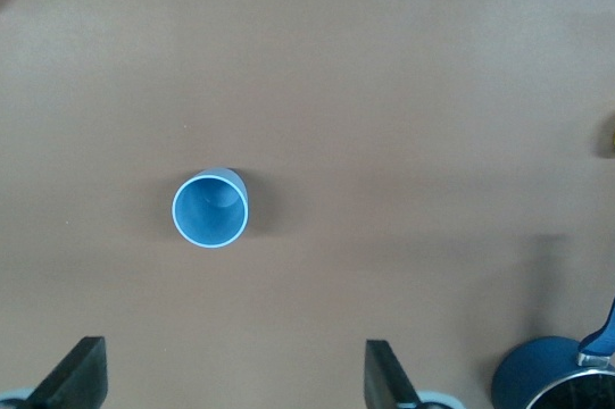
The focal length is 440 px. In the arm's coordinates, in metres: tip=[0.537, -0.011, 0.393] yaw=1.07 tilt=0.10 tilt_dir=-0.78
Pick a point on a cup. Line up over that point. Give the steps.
Cup: pixel (212, 200)
Where the gripper would land: (265, 173)
Gap right in the picture ≈ -0.068 m
Gap up in the picture ≈ -0.035 m
Picture right, in the arm's axes = (cos(yaw), sin(yaw)) = (cos(1.07), sin(1.07)) = (0.480, 0.877)
Picture up, in the arm's axes = (-sin(yaw), cos(yaw)) = (-0.877, 0.480)
Move = gap right * picture right + gap up * picture up = -0.068 * (0.480, 0.877) + (-0.035) * (-0.877, 0.480) = (-0.002, -0.076) m
New position = tip + move = (0.537, -0.011) + (-0.002, -0.076) = (0.535, -0.087) m
Distance to move = sqrt((-0.002)^2 + (-0.076)^2) = 0.076 m
Lined up before moving (within 0.02 m)? 0.076 >= 0.02, so no
